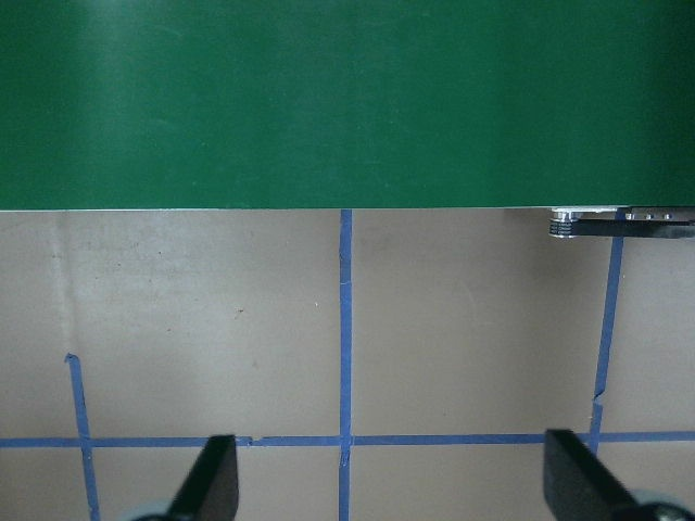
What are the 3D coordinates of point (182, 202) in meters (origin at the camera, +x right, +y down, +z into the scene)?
(-0.121, -0.039, 0.356)

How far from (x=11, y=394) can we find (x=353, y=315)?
0.326 m

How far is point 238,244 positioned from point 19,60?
0.202m

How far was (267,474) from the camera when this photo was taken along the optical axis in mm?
484

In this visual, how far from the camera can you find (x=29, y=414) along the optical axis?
1.531 ft

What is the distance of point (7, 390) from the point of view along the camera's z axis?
461 mm

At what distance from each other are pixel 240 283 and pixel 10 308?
0.207 meters

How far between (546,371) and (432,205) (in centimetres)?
21.7

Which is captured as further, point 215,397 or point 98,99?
point 215,397

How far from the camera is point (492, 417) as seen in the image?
1.559ft

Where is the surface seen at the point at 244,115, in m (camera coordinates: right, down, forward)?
(-0.075, -0.098, 0.346)

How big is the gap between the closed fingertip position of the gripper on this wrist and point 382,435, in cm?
33.7

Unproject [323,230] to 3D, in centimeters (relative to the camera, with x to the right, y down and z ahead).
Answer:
(-2.7, -2.3, 43.4)

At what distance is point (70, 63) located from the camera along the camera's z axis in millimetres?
337

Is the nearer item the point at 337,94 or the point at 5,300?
the point at 337,94

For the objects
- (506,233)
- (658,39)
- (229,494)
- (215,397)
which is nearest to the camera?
(229,494)

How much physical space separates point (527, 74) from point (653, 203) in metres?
0.131

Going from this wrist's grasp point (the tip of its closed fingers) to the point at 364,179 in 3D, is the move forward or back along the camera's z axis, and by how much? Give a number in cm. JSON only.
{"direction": "forward", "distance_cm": 19.5}

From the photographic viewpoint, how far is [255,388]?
1.526ft

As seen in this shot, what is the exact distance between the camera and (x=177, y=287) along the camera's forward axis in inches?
17.45

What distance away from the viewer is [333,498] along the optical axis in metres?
0.491

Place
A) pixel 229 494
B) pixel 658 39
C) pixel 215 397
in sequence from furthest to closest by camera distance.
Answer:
pixel 215 397 → pixel 658 39 → pixel 229 494

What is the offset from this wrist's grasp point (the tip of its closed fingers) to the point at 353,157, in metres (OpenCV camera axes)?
(-0.011, -0.130, 0.193)

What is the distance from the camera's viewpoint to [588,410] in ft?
1.559

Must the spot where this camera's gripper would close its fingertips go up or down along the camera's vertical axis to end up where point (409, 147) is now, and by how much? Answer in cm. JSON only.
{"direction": "up", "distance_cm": 13.7}

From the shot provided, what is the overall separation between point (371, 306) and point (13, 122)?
1.002 ft
